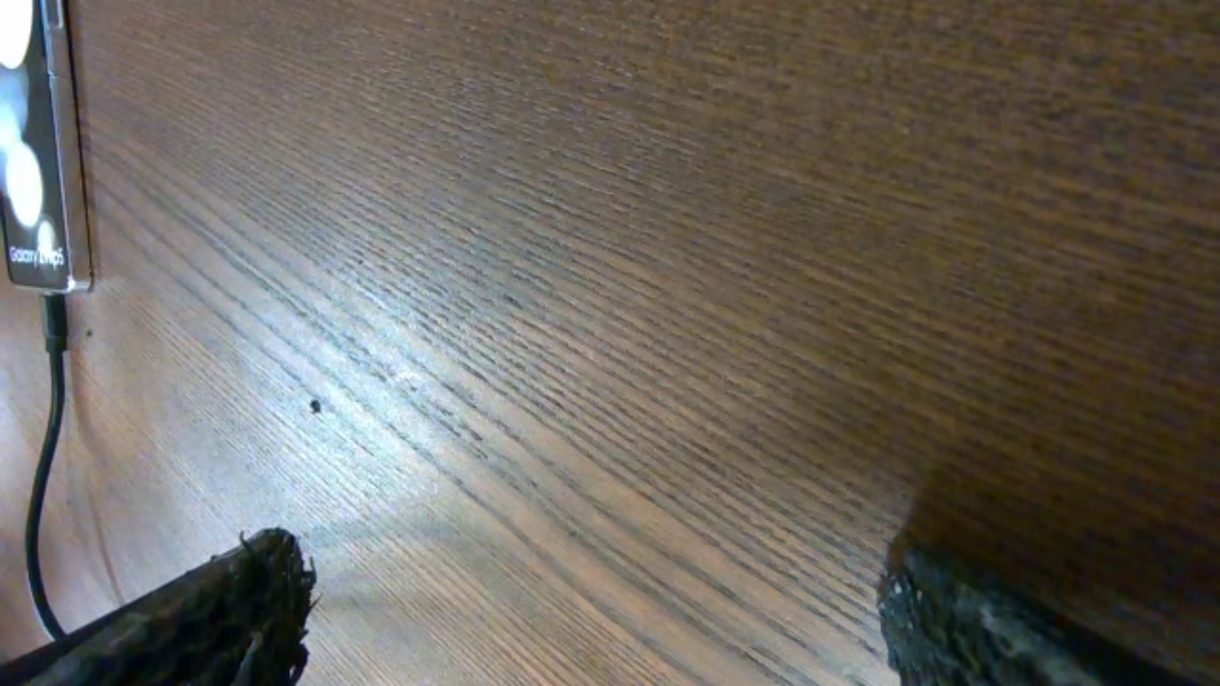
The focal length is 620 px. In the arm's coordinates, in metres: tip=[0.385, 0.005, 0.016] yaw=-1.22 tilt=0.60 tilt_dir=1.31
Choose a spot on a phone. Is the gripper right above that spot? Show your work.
Phone: pixel (44, 220)
Where the gripper would land: (679, 506)
Gap right in the picture: about -0.287 m
Gap up in the picture: about 0.068 m
Picture right, in the arm's axes = (cos(yaw), sin(yaw)) = (cos(-1.22), sin(-1.22)) = (0.344, -0.939)
Picture up, in the arm's axes = (-sin(yaw), cos(yaw)) = (0.939, 0.344)
Move = gap right * picture right + gap up * picture up = -0.287 * (0.344, -0.939) + 0.068 * (0.939, 0.344) = (-0.035, 0.293) m
Goal = tip + move = (0.385, 0.005) + (-0.035, 0.293) = (0.350, 0.298) m
Length of the move = sqrt((-0.035)^2 + 0.293^2) = 0.295 m
Lined up (within 0.02 m)? 0.295 >= 0.02, so no
